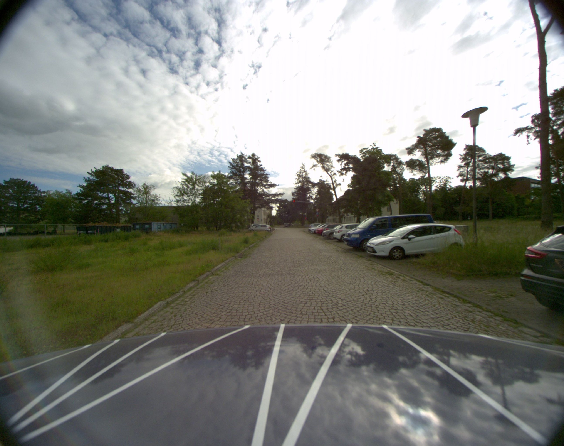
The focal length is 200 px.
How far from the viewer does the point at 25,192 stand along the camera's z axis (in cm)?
5768

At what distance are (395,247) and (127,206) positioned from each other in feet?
226

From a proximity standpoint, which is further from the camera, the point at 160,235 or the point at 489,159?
the point at 489,159

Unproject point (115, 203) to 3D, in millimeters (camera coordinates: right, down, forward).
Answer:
(-44671, -5822, 52703)

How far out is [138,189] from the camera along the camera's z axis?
2152 inches

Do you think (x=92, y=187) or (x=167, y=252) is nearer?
(x=167, y=252)

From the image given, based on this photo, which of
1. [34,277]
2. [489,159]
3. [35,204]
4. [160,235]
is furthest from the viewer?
[35,204]

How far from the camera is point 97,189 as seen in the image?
2053 inches

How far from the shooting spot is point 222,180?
31476 millimetres

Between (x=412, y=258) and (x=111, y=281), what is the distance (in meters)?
11.3

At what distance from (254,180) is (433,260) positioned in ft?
165

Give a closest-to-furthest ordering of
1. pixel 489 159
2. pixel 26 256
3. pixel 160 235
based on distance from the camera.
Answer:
1. pixel 26 256
2. pixel 160 235
3. pixel 489 159

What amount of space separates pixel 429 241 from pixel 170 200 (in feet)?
107

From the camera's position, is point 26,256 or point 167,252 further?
point 26,256

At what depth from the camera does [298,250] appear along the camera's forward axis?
1163 cm

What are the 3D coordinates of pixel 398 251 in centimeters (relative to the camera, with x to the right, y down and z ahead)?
(481, 110, 827)

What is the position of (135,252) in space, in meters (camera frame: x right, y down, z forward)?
(-8.09, 1.48, 10.83)

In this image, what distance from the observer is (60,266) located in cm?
682

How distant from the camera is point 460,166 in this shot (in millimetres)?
55908

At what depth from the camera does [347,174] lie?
34183mm

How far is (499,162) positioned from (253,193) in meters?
63.1

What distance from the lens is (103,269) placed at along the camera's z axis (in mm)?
7188

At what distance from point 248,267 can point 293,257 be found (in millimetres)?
2376
